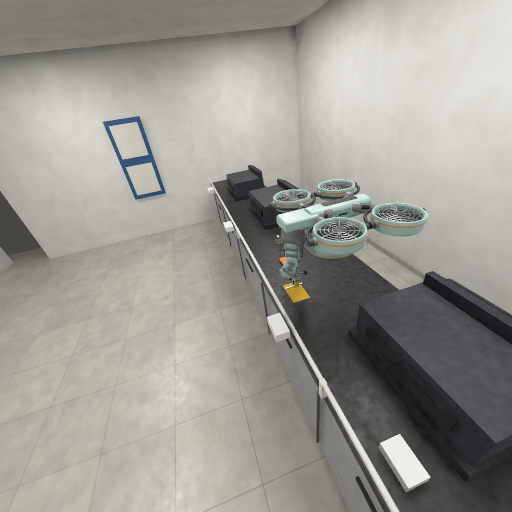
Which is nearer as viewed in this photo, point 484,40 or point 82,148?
point 484,40

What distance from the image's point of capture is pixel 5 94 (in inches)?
145.33

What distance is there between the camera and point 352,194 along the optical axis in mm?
1449

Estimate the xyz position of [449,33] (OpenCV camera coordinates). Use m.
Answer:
(1.727, -1.986, 2.126)

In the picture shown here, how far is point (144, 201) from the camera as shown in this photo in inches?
198.24

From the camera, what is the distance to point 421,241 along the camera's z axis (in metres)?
2.983

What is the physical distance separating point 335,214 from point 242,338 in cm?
191.4

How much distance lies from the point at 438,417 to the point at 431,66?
119.23 inches

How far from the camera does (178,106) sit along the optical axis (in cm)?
439.7

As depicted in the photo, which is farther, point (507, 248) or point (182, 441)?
point (507, 248)

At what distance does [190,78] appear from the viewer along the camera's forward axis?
424.7 cm

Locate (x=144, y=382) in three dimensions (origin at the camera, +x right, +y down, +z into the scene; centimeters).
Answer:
(-112.8, 128.0, 241.0)

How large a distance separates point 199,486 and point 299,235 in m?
1.902

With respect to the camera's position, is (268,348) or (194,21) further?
(194,21)

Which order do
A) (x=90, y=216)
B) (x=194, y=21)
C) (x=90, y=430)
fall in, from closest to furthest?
(x=90, y=430) < (x=194, y=21) < (x=90, y=216)

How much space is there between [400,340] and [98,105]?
5373mm

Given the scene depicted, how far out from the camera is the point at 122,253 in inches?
189.94

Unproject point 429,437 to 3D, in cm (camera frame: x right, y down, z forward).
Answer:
(75.6, 79.1, 103.8)

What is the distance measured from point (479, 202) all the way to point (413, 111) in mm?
1215

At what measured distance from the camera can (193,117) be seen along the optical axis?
4.549 meters

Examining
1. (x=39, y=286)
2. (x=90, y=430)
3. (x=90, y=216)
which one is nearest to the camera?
(x=90, y=430)

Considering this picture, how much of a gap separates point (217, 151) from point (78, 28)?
99.70 inches

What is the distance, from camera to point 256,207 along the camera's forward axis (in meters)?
3.060
